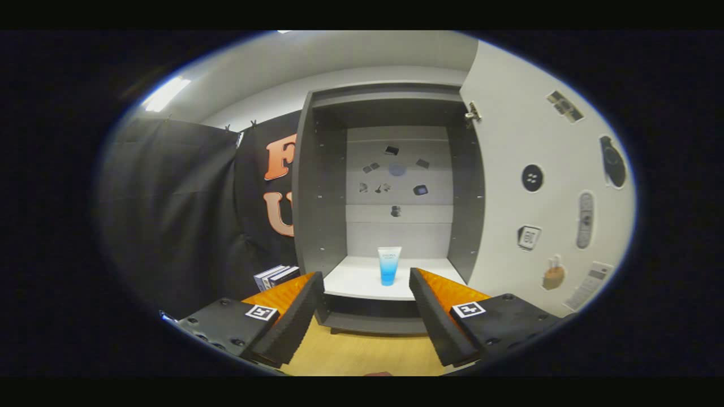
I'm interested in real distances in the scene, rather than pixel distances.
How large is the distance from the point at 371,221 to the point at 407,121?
426mm

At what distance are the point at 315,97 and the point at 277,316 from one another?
1.964 feet

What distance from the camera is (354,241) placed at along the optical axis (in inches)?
26.76

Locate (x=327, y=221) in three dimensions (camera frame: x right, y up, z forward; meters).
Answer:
(-0.115, -0.035, 0.539)

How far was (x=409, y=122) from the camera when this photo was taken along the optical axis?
55.5 cm

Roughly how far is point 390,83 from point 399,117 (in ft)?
0.48

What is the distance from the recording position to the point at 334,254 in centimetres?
56.7

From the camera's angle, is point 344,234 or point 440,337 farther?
point 344,234

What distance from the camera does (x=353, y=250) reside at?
2.243 feet

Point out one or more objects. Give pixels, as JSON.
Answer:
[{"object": "cabinet", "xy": [322, 186]}]

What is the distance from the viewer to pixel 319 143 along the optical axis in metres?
0.49

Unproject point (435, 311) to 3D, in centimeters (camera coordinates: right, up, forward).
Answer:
(4.0, -6.7, 8.7)

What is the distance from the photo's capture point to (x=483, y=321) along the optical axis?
61mm

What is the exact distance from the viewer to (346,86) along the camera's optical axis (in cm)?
40.9

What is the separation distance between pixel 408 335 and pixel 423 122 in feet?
2.72

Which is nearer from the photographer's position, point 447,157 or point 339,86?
point 339,86

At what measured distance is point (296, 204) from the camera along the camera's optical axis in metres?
0.41

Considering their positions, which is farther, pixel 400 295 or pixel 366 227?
pixel 366 227
